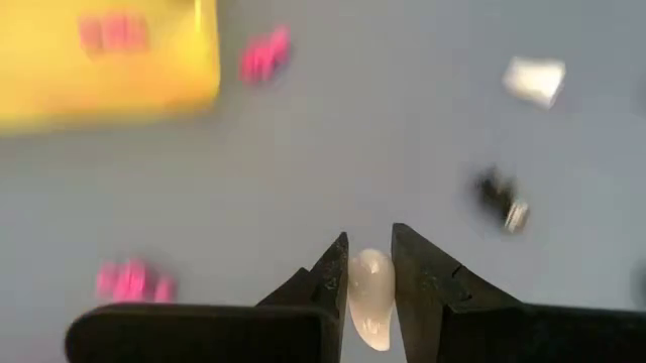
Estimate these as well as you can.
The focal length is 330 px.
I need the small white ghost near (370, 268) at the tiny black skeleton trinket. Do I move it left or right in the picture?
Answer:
right
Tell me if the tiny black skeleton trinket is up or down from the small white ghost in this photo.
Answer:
up
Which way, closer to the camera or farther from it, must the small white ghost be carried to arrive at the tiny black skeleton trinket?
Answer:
farther
